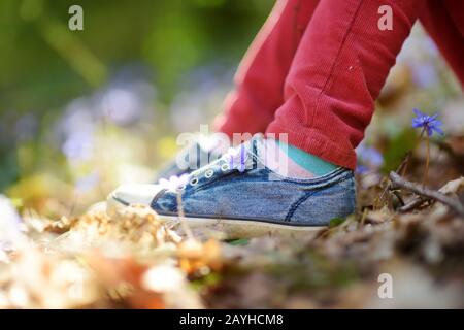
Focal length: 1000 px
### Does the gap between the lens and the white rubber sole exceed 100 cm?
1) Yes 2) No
2

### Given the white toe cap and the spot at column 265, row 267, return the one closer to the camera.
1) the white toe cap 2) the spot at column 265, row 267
2

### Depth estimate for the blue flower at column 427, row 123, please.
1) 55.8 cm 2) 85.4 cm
2

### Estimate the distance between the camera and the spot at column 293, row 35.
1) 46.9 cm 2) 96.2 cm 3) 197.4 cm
2

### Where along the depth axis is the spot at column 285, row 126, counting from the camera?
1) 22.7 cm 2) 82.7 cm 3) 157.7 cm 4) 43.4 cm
2

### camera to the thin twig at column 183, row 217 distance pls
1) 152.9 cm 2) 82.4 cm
2

